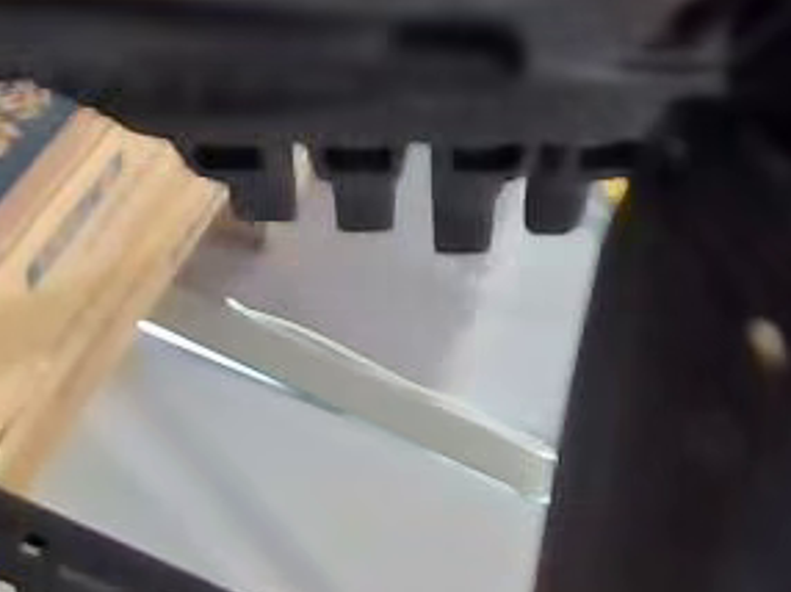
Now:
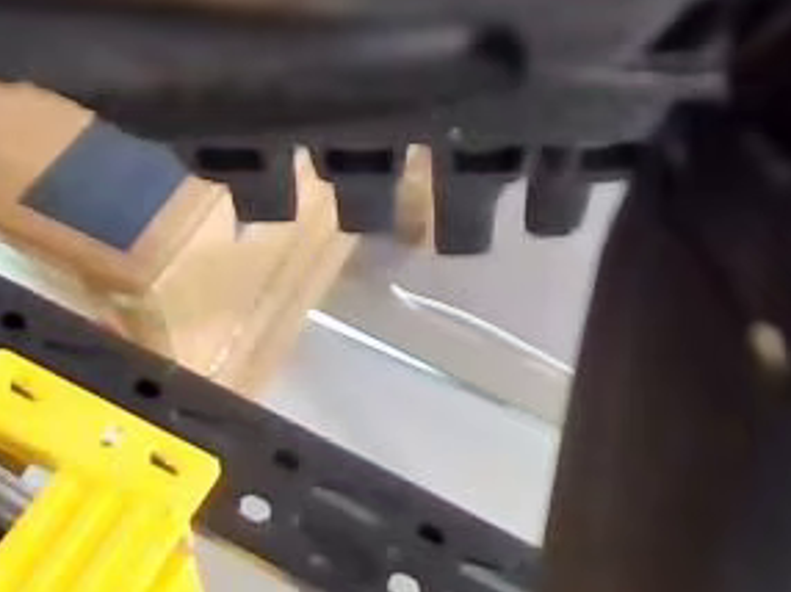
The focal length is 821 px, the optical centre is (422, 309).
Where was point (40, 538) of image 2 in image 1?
out of view
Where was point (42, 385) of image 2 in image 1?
out of view
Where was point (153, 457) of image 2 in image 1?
out of view
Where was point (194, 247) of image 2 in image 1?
out of view
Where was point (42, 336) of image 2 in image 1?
out of view
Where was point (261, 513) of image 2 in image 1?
out of view
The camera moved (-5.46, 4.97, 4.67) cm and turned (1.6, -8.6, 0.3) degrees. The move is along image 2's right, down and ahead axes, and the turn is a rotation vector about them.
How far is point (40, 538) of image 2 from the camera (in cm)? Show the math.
In image 1: out of view, so can't triangulate
Depth by eye ≈ 27.7 cm
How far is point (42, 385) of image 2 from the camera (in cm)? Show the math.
In image 1: out of view, so can't triangulate
Depth by eye ≈ 30.3 cm
